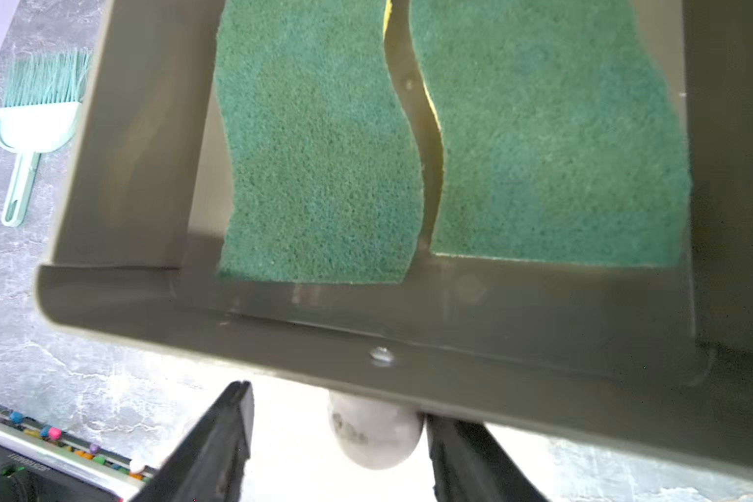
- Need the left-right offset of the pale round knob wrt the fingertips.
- right 1cm
